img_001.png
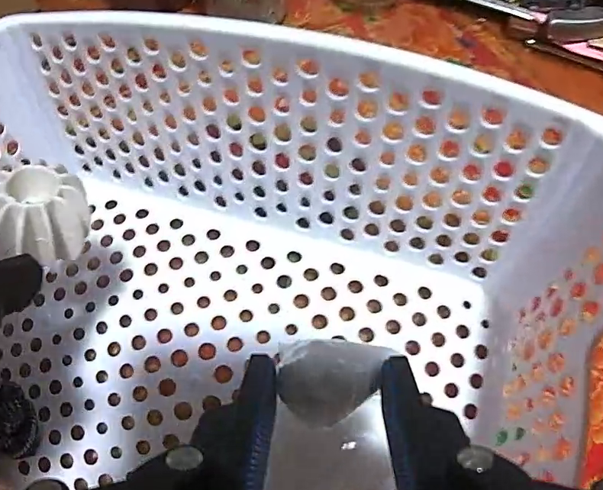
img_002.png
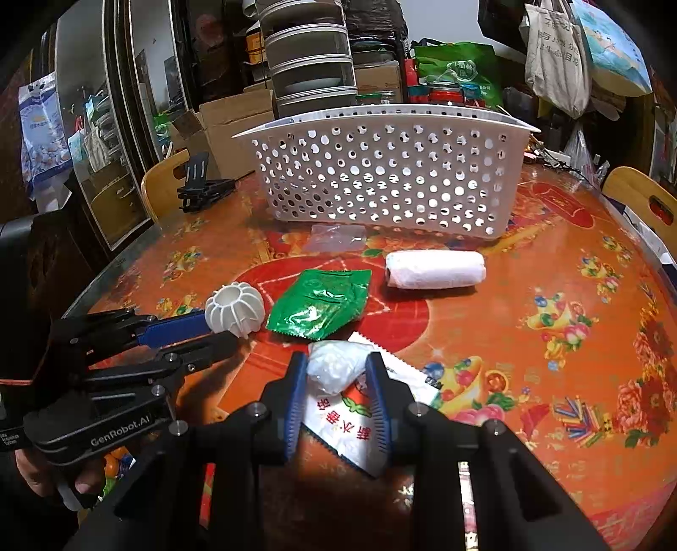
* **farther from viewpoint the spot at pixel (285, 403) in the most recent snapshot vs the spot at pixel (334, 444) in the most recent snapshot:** the spot at pixel (334, 444) in the most recent snapshot
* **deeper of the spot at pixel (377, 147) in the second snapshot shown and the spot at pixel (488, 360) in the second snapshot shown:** the spot at pixel (377, 147) in the second snapshot shown
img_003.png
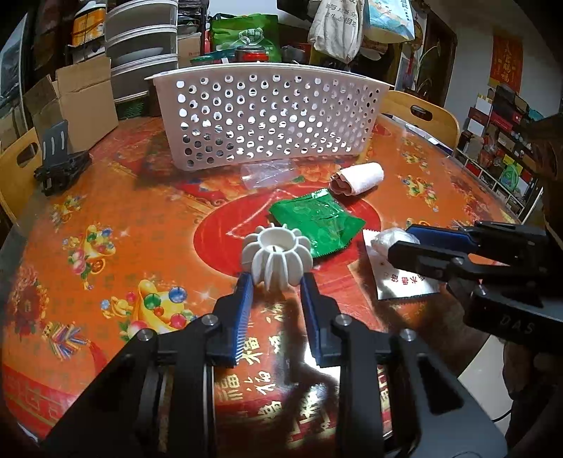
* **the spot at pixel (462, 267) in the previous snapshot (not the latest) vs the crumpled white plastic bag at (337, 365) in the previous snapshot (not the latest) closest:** the crumpled white plastic bag at (337, 365) in the previous snapshot (not the latest)
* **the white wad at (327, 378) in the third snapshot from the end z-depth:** 0.126 metres
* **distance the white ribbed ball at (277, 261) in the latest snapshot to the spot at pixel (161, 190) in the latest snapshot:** 0.179 metres
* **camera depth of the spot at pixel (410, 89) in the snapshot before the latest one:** 0.846 metres
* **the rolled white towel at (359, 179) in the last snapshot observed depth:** 0.210 metres
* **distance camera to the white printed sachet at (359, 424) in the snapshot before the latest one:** 0.122 metres
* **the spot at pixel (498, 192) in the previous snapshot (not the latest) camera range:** 0.183 metres
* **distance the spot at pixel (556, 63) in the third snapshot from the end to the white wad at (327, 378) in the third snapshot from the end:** 0.367 metres
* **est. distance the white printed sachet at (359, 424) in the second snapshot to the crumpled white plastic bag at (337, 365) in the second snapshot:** 0.034 metres
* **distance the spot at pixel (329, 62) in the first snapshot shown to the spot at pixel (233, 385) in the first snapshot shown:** 0.146 metres
